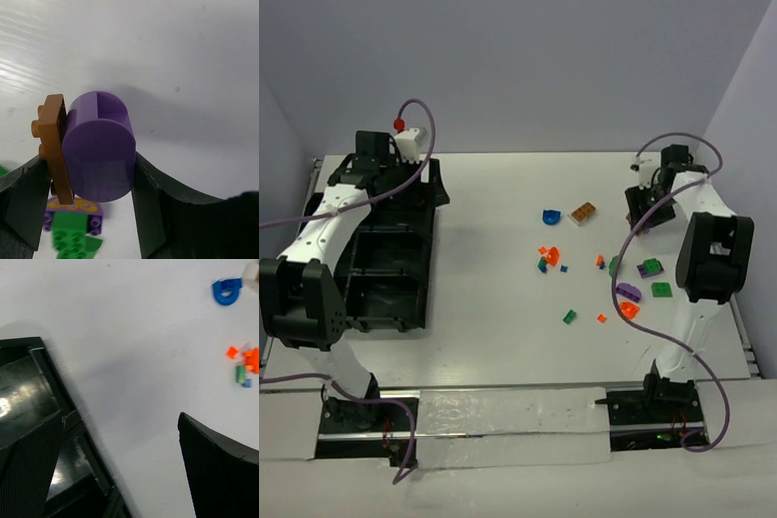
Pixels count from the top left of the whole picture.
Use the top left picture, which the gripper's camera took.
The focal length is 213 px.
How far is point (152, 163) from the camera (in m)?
0.195
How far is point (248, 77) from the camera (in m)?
0.153
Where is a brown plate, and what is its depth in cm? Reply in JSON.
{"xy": [55, 148], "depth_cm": 10.9}
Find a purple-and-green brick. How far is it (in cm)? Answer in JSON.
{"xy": [75, 226], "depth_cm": 19.2}
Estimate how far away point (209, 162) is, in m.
0.191
